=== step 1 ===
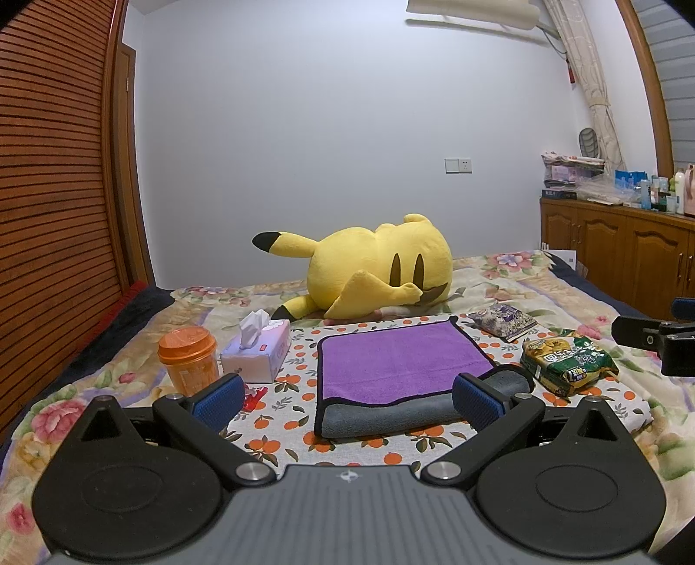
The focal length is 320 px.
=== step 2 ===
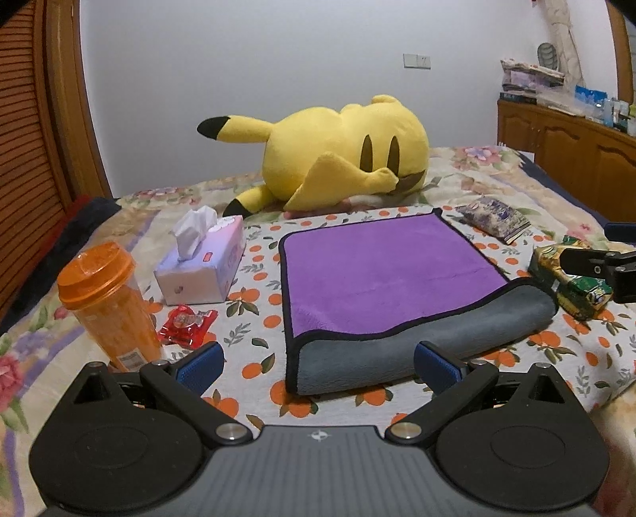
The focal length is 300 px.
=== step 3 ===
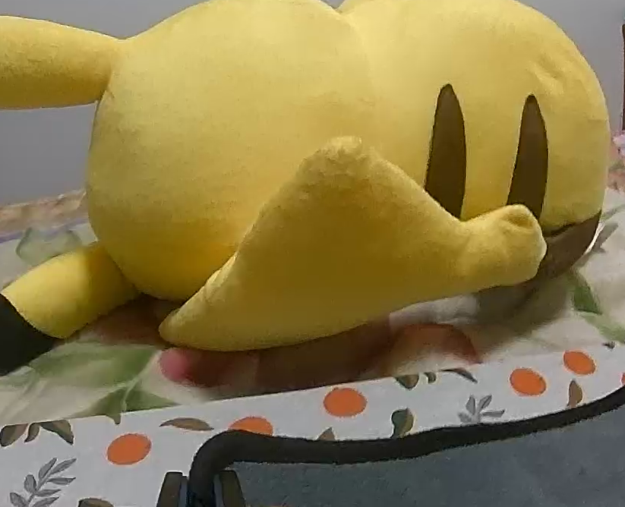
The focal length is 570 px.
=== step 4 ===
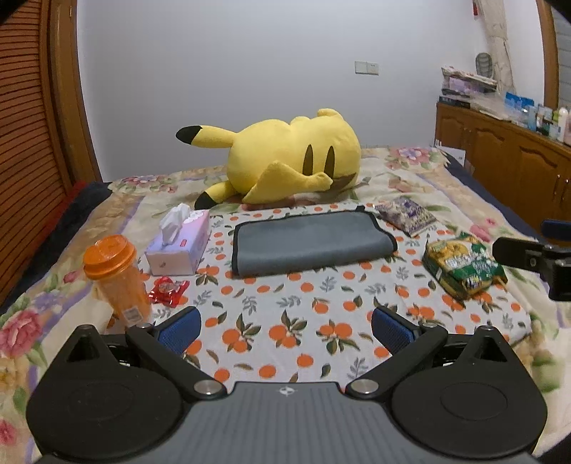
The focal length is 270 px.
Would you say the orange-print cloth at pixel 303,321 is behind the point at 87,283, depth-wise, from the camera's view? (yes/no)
no
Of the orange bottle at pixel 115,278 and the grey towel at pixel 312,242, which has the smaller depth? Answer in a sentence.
Looking at the orange bottle at pixel 115,278 and the grey towel at pixel 312,242, what sits nearer the lens is the orange bottle.
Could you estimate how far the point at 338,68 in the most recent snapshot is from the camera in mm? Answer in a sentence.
The scene depth at the point at 338,68 in the most recent snapshot is 1455 millimeters.
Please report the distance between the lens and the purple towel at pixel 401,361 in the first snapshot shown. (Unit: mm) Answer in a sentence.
Along the camera's viewing axis, the purple towel at pixel 401,361 in the first snapshot shown is 560 millimeters out.
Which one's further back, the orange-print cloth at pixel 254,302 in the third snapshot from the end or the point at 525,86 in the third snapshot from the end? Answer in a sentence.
Of the orange-print cloth at pixel 254,302 in the third snapshot from the end and the point at 525,86 in the third snapshot from the end, the more distant from the viewpoint is the point at 525,86 in the third snapshot from the end.
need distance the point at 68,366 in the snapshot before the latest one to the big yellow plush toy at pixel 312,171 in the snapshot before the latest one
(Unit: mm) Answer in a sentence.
The straight-line distance between the point at 68,366 in the snapshot before the latest one and the big yellow plush toy at pixel 312,171 in the snapshot before the latest one is 207 millimeters.
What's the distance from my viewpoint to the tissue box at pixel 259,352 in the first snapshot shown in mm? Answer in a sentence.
Along the camera's viewing axis, the tissue box at pixel 259,352 in the first snapshot shown is 520 millimeters out.
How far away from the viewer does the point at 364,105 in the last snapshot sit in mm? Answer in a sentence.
The estimated depth of the point at 364,105 in the last snapshot from the camera is 1612 millimeters.
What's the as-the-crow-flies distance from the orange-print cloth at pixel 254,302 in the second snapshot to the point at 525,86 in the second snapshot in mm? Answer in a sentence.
The 3D distance between the orange-print cloth at pixel 254,302 in the second snapshot and the point at 525,86 in the second snapshot comes to 1965 millimeters.
